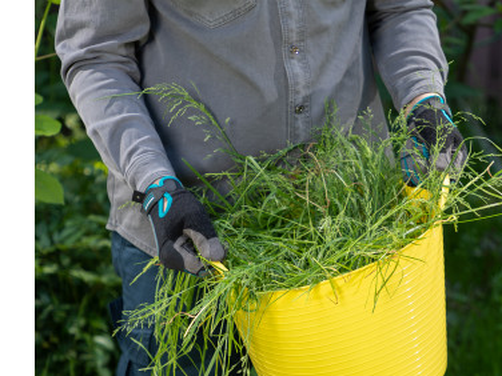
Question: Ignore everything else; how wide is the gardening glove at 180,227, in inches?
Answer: 3.5 in.

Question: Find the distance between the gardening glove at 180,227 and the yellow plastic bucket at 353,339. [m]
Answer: 0.324 m.

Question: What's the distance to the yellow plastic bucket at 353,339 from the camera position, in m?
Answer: 1.740 m.

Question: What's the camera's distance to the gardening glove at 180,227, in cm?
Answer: 176.8 cm.

